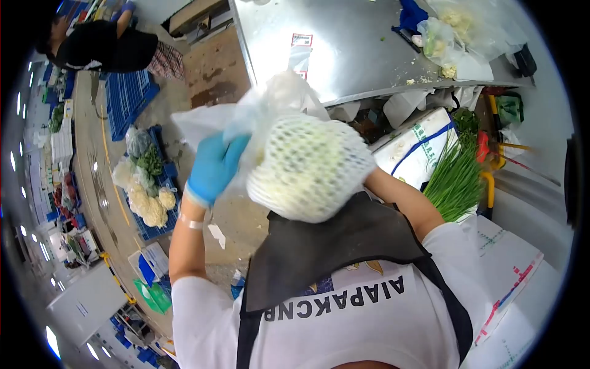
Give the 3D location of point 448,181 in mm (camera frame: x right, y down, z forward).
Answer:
(683, -5, 609)

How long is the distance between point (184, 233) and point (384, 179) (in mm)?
407

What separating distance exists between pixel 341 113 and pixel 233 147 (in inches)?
27.32

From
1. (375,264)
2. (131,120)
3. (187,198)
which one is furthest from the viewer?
(131,120)

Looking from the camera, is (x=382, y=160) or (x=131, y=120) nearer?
(x=382, y=160)

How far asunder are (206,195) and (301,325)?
0.216m

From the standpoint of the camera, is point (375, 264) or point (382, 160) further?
point (382, 160)

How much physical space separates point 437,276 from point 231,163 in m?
0.308

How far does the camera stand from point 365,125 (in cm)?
128.4

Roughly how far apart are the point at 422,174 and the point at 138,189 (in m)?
2.175

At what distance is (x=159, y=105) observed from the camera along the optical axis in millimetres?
1591

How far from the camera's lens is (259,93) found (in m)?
0.237

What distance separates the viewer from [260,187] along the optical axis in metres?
0.273

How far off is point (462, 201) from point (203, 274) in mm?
1027

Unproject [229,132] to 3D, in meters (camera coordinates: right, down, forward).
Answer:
(-0.082, -0.066, 0.235)

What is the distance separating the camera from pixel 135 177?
1456 mm

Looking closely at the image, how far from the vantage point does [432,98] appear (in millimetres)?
776

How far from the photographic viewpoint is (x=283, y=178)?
0.254 metres

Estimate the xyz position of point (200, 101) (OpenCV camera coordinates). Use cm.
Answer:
(-49.2, -43.9, 86.9)

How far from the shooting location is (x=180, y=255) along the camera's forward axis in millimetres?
286

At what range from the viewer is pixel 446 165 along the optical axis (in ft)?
2.052

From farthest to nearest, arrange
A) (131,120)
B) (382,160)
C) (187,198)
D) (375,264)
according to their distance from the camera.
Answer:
(131,120), (382,160), (187,198), (375,264)

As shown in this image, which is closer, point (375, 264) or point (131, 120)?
point (375, 264)
